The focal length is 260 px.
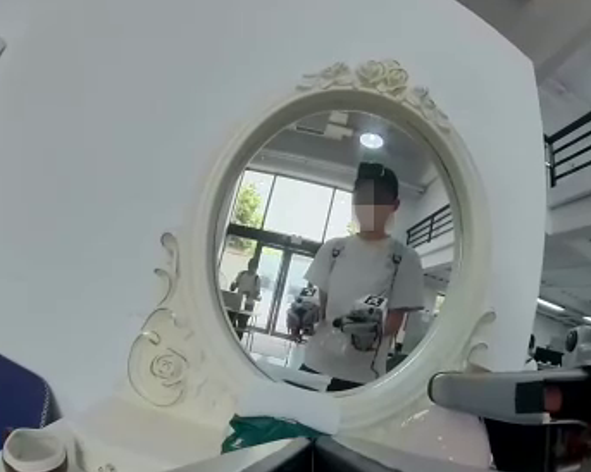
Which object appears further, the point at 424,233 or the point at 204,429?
the point at 424,233

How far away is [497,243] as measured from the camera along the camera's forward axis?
1.425 ft

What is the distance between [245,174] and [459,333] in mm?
474

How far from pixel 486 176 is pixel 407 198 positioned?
178mm

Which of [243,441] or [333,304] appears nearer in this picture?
[243,441]

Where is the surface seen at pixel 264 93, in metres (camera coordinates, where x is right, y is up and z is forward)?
(-0.058, 0.268, 0.486)

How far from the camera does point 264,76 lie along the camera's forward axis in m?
0.498

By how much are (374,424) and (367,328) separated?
16.9 centimetres

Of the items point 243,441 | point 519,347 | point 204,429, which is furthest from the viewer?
point 519,347

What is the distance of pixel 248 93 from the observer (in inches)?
19.20

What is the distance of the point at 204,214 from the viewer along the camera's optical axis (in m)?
0.428

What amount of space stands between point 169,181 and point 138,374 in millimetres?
341

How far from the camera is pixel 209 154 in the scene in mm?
457

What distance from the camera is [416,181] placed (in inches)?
19.04

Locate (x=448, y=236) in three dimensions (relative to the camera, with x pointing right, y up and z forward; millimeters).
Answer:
(286, 10, 453)

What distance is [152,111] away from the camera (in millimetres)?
497

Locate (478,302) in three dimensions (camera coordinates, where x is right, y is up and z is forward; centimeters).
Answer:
(32.7, -10.2, 39.4)

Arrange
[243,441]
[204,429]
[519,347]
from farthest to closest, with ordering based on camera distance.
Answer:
[519,347] → [204,429] → [243,441]

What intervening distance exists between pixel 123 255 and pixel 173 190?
0.479 ft

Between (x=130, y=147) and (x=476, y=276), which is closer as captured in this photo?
(x=476, y=276)

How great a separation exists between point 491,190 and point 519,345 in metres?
0.325

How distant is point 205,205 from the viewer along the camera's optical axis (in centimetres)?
43.1

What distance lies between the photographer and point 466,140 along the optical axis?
47.1 cm
